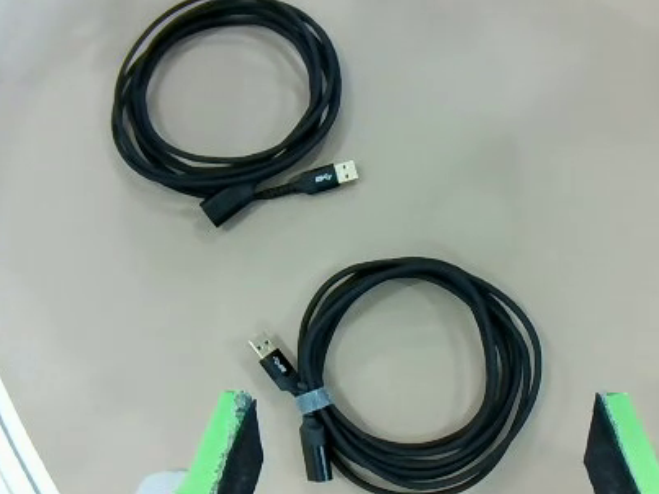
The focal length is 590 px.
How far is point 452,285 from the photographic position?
33.3cm

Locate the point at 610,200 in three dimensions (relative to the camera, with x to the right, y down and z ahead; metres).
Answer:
(0.180, -0.031, 0.350)

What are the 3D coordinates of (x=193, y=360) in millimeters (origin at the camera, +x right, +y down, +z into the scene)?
(-82, 67, 345)

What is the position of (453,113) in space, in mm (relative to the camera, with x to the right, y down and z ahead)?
(80, -87, 372)

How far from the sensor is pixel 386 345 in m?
0.339

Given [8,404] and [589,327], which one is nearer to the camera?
[589,327]

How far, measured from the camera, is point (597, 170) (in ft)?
1.167

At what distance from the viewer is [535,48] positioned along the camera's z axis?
1.249 feet

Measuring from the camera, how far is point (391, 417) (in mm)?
329

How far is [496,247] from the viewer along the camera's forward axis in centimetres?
34.8

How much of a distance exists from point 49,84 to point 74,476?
278 mm

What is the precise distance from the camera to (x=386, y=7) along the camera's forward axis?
1.298 feet

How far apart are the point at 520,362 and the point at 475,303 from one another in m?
0.043

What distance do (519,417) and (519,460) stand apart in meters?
0.030

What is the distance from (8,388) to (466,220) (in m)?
0.320

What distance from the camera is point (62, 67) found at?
0.405m

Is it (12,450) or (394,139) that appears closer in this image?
(394,139)

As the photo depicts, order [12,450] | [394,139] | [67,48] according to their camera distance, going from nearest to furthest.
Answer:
[394,139] → [67,48] → [12,450]

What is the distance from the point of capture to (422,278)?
0.337m

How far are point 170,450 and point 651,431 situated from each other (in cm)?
29.4

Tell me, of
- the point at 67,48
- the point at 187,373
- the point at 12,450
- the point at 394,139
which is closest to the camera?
the point at 187,373

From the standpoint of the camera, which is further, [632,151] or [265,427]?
[632,151]

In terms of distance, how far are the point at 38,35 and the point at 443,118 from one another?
325 mm
